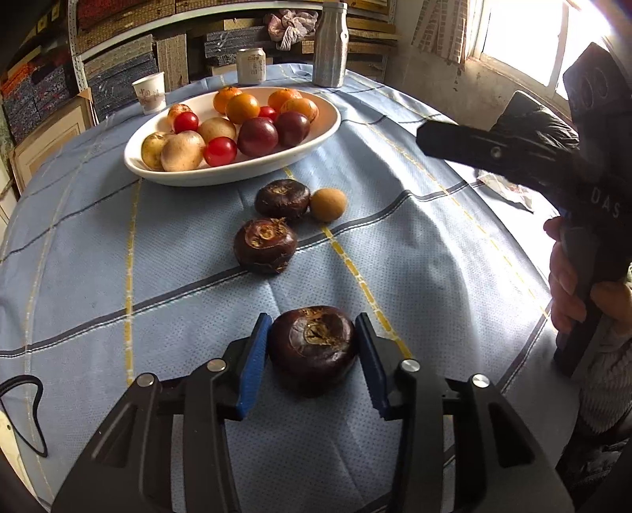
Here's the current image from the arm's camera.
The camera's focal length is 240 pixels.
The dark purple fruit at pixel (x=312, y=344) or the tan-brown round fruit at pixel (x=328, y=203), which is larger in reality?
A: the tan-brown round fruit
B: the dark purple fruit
B
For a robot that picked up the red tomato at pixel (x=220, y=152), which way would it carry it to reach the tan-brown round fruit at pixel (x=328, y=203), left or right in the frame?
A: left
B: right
B
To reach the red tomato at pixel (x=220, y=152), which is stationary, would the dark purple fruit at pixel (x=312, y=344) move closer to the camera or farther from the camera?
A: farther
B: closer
A
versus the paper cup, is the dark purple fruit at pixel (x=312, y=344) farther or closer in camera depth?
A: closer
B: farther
A
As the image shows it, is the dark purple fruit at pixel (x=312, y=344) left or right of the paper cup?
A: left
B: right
B
